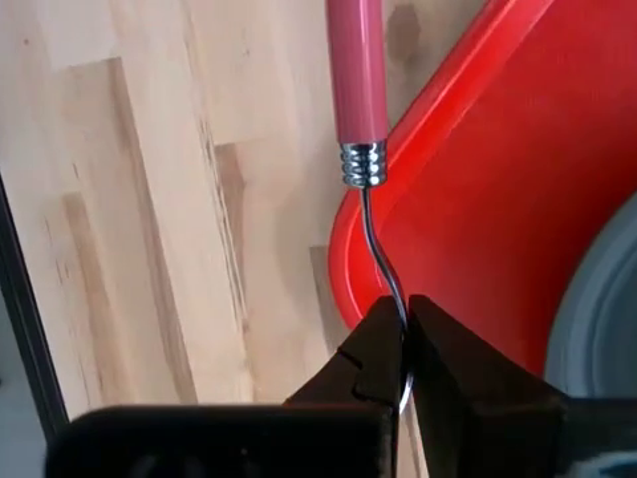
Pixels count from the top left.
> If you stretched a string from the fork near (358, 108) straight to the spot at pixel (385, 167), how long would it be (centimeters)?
1.2 cm
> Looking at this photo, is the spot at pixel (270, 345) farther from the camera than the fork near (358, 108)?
yep
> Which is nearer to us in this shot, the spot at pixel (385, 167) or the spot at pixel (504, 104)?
the spot at pixel (385, 167)
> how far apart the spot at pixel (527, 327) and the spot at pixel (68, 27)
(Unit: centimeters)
30.3 cm
